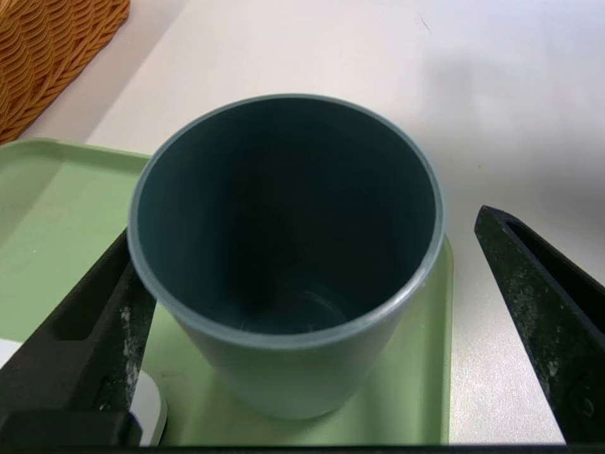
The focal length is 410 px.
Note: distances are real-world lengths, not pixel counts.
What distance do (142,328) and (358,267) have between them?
0.078m

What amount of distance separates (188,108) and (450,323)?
0.211 metres

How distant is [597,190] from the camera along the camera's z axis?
23.1 centimetres

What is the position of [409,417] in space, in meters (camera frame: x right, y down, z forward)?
(0.043, 0.076, 0.162)

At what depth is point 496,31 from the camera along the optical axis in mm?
325

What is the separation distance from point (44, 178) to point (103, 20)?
0.487 ft

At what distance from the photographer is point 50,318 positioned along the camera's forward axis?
0.075 meters

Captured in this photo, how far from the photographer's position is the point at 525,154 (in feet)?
0.813

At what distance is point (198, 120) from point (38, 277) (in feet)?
0.487

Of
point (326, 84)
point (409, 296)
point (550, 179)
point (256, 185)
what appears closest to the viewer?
point (409, 296)

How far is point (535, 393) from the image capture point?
169 mm

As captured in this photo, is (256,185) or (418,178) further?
(256,185)

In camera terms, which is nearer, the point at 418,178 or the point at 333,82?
the point at 418,178

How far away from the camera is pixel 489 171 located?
0.240 metres

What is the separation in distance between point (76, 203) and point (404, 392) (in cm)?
19.6

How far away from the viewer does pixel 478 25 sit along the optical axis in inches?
12.99

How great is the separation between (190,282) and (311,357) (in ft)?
0.178

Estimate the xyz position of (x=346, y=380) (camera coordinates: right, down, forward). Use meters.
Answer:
(0.012, 0.041, 0.109)

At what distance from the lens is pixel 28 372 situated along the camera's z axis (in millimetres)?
65

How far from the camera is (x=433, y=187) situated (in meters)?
0.093

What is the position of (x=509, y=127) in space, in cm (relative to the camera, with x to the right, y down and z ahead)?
(13.2, -6.4, 26.1)

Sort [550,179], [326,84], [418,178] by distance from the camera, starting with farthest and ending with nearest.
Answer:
1. [326,84]
2. [550,179]
3. [418,178]

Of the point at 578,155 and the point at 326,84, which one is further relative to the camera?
the point at 326,84
